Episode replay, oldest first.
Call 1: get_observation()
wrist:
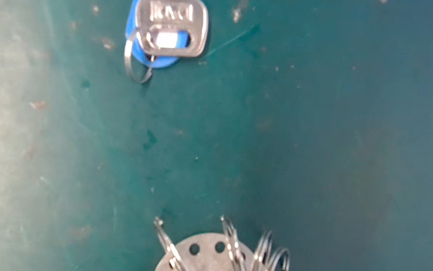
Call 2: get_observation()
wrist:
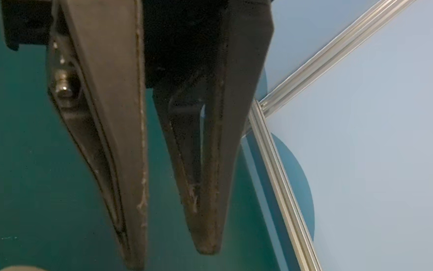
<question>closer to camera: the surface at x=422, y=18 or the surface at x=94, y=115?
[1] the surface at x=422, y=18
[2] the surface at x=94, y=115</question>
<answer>2</answer>
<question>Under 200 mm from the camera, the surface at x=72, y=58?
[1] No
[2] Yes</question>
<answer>2</answer>
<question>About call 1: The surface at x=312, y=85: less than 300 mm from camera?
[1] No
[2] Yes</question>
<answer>2</answer>
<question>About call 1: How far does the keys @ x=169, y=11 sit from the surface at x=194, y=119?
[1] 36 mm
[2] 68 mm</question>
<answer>1</answer>
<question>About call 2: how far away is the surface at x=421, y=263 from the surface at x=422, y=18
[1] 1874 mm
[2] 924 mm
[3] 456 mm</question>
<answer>3</answer>
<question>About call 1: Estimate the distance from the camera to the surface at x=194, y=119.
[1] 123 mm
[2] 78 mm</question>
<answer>1</answer>
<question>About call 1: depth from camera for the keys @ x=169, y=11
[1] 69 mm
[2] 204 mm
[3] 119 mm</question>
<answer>3</answer>
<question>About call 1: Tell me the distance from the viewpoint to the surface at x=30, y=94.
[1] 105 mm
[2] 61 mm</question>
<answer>1</answer>
